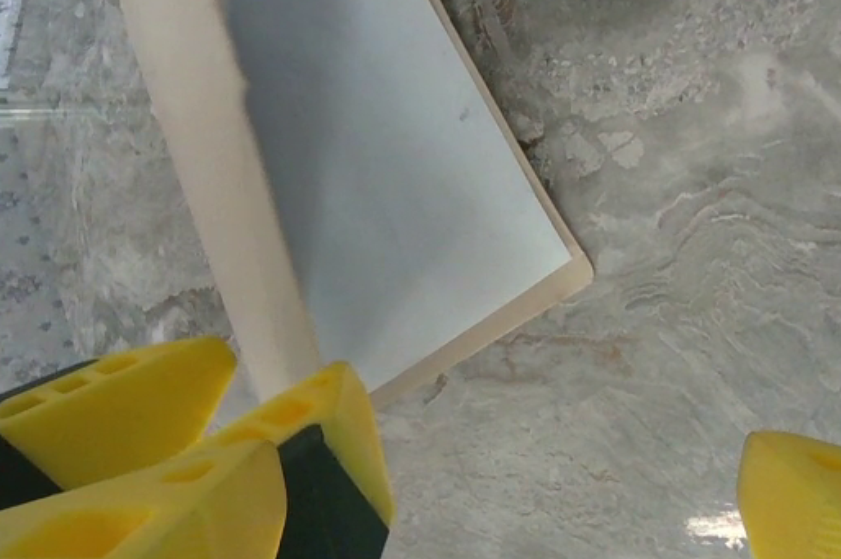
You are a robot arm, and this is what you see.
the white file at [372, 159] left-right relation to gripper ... Left.
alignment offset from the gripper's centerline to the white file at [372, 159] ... Left 6.1 centimeters; down 2.7 centimeters.
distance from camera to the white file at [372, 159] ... 29.6 centimeters.
